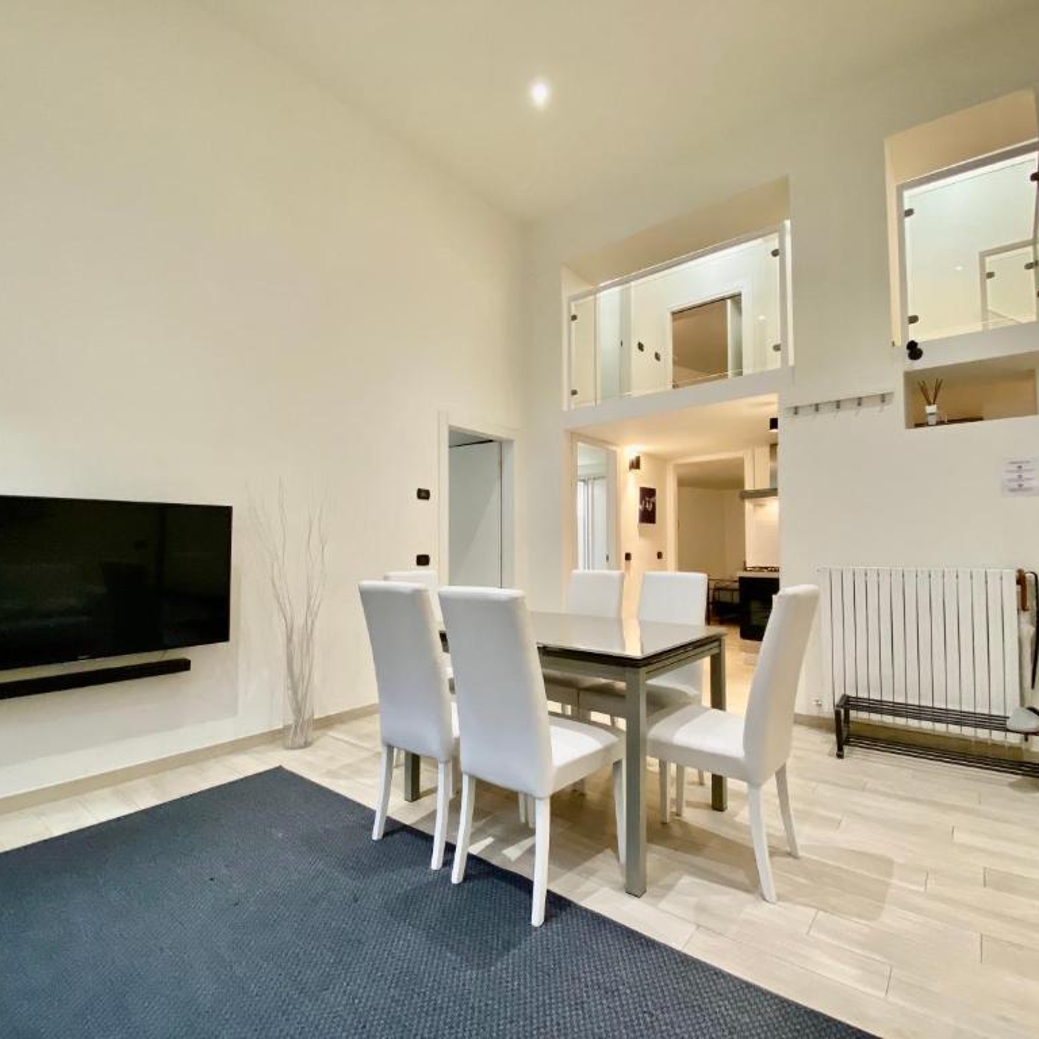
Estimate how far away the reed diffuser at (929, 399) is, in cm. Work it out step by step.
Edge pixels: (925, 381), (930, 426)
True span ≈ 31.5 cm
Span in pixels = √((930 - 925)² + (426 - 381)²) = 45 px
Focal length ≈ 560 px
Distance from the camera = focal length × true span / span in pixels = 560 × 31.5 / 45 = 392.0 cm
